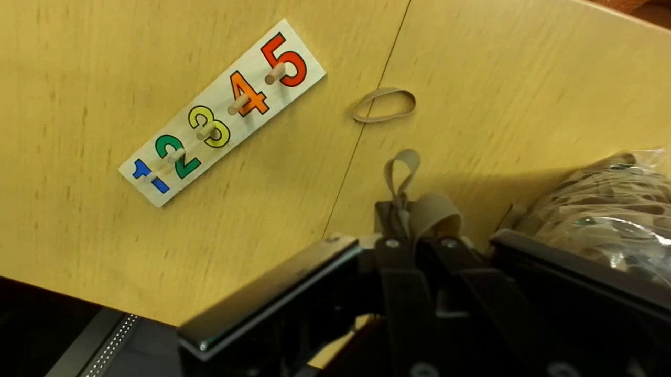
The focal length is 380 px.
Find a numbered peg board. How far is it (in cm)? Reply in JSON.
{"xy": [159, 177], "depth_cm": 36.7}
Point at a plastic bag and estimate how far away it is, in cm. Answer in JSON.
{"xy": [599, 218], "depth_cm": 23.6}
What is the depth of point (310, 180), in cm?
36.9
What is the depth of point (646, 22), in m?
0.288
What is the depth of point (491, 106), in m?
0.324
